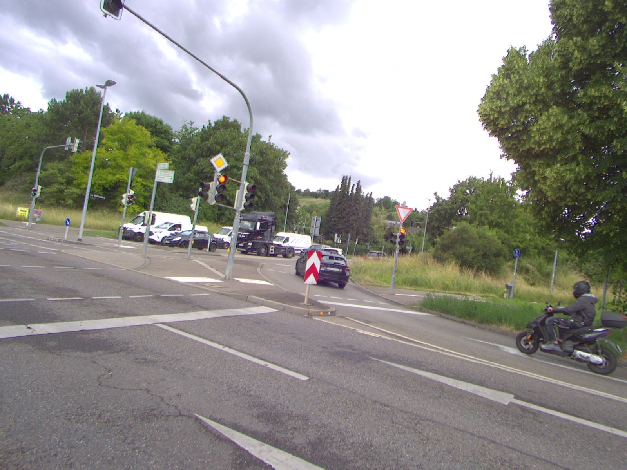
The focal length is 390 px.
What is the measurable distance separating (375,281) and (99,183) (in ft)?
127

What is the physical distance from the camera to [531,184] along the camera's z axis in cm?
1213

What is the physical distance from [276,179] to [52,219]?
123 feet

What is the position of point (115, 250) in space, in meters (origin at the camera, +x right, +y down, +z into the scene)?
(-9.46, 0.75, 19.21)

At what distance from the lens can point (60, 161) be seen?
5372cm

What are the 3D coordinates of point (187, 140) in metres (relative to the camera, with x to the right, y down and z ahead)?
(-19.98, -14.49, 63.55)

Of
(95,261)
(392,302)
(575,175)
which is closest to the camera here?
(575,175)

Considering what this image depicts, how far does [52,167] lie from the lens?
45.4 metres

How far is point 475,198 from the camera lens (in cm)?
4062

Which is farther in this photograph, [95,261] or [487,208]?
[487,208]

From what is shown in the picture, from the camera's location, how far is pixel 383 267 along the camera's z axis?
25.1 meters

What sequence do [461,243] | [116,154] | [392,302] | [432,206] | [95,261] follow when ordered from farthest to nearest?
[116,154], [432,206], [461,243], [392,302], [95,261]

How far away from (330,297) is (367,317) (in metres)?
3.23

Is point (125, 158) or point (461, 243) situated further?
point (125, 158)

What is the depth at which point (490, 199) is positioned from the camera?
34.6 m

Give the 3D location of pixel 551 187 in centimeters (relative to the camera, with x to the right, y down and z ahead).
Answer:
(586, -113, 920)

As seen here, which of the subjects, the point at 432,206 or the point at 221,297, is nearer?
the point at 221,297

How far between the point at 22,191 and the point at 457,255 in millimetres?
57690

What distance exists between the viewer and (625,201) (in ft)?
30.0

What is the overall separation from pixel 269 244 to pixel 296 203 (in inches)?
1519

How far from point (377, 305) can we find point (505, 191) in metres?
26.4

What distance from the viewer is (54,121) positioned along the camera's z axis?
49227 mm

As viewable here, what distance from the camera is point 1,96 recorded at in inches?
2324
